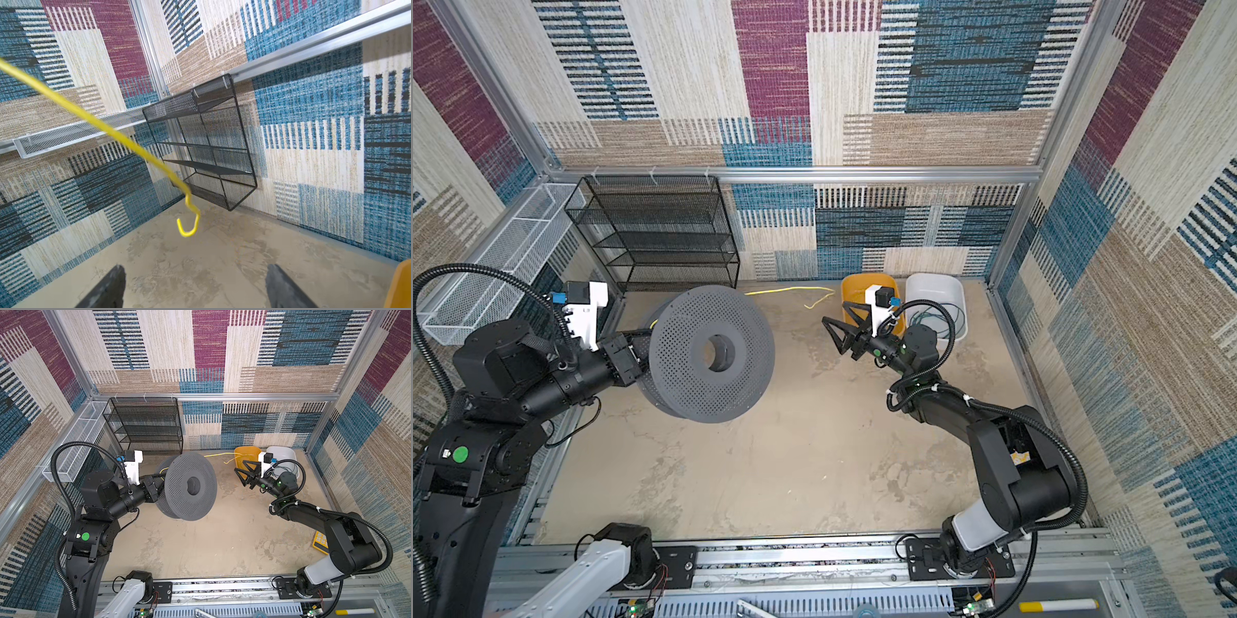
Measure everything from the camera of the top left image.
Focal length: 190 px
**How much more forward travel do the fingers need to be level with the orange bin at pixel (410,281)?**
11.3 cm.

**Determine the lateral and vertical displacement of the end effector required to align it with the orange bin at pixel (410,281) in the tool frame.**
Right 31.0 cm / down 17.2 cm.

